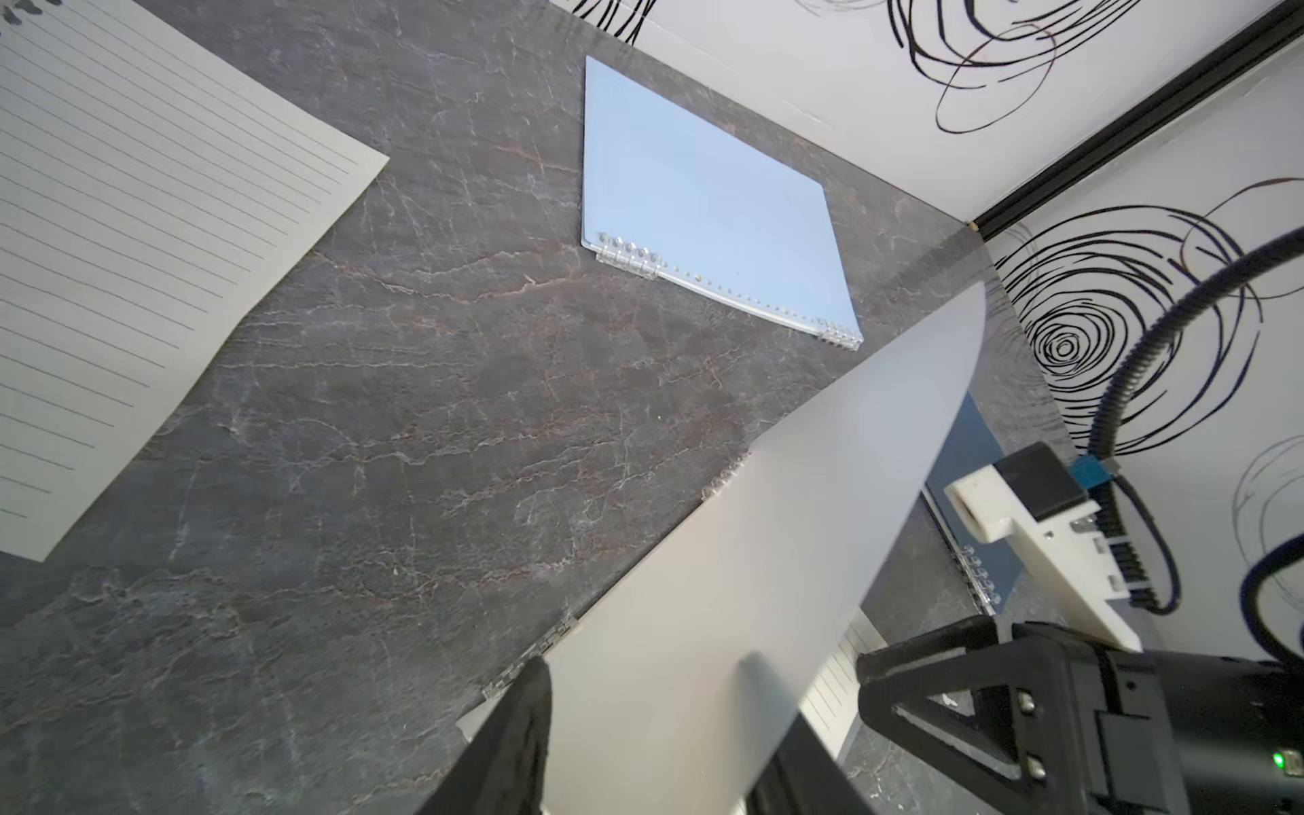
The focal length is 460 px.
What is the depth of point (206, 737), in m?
0.144
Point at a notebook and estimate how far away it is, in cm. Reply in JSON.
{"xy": [703, 216], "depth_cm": 36.1}
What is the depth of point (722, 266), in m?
0.351
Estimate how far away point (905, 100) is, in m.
0.535
